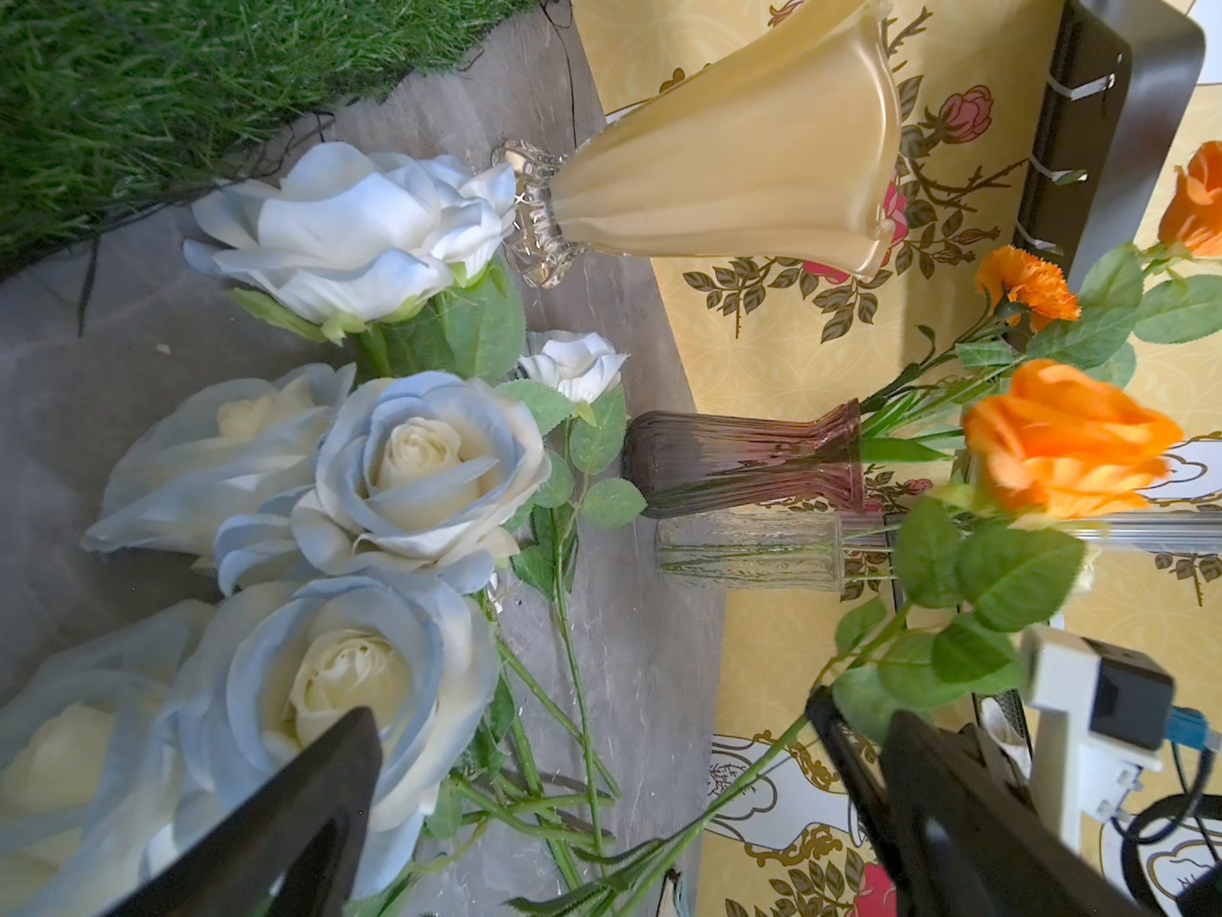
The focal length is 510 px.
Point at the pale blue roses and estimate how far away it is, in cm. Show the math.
Position in the image: (425, 462)
Opposite edges: (388, 569), (466, 381)
Span in the image = √((466 - 388)² + (569 - 381)²) = 204 px
Actual span ≈ 6.3 cm
Depth = focal length · actual span / span in the image = 510 · 6.3 / 204 = 15.8 cm
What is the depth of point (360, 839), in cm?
9.2
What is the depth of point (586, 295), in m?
0.458
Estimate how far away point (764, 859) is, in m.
0.725
